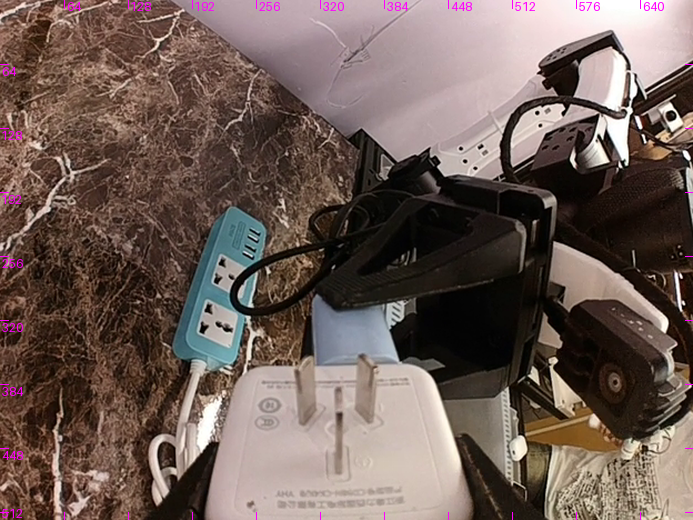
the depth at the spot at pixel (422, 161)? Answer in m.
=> 0.506 metres.
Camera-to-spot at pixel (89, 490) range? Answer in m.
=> 0.193 metres.
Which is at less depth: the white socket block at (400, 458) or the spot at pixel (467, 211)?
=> The white socket block at (400, 458).
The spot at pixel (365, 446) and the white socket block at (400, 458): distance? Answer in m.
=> 0.008 metres.
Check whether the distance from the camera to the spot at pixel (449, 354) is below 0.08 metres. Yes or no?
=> No.
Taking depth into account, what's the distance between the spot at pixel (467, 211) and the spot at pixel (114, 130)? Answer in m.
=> 0.360 metres.
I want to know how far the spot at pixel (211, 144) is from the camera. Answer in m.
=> 0.426 metres.
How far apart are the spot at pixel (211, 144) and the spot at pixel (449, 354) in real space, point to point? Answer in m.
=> 0.376 metres.
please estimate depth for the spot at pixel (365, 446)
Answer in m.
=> 0.079 metres.
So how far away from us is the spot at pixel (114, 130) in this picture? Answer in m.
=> 0.331 metres.
